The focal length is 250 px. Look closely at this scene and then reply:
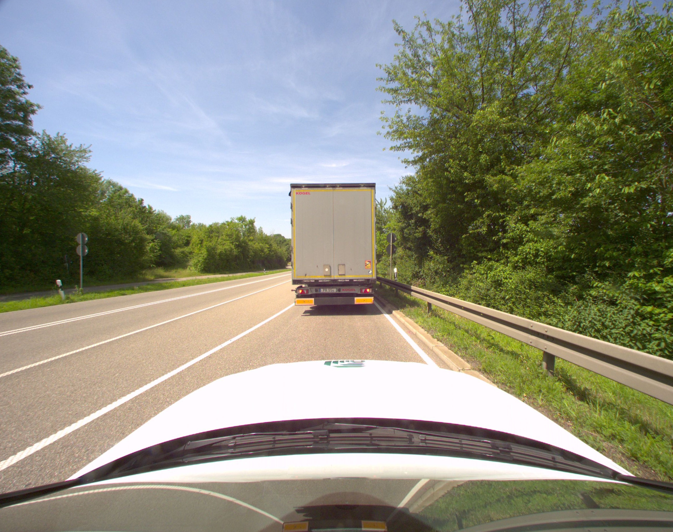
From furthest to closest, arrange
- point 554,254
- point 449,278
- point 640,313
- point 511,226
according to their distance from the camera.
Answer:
point 449,278 > point 511,226 > point 554,254 > point 640,313

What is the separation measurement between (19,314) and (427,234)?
17.4 metres

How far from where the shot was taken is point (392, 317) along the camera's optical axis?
7245mm

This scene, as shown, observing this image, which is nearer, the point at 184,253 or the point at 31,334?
the point at 31,334

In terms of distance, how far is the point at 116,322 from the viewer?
23.5 ft

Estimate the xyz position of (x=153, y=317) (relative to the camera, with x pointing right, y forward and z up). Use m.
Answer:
(-5.91, 7.93, -1.63)

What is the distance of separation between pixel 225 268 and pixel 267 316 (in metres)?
45.4

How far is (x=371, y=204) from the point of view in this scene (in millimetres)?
7585

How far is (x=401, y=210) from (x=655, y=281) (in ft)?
37.5

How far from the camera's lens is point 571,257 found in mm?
5573

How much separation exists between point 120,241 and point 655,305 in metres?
33.8

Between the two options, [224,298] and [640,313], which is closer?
[640,313]

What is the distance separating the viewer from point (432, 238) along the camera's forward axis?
14.4m

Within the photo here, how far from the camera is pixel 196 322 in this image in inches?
273

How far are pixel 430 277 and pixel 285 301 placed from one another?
778 cm

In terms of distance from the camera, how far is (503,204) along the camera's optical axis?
324 inches

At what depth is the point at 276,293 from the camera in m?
14.0

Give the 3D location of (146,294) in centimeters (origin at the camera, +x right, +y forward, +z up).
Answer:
(-1145, 1480, -174)

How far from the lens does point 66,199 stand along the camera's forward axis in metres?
17.5

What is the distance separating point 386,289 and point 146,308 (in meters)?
10.4

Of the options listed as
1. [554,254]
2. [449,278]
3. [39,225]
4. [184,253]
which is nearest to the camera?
[554,254]

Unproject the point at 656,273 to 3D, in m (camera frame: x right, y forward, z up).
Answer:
(5.38, 4.29, -0.15)

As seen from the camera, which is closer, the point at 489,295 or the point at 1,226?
the point at 489,295
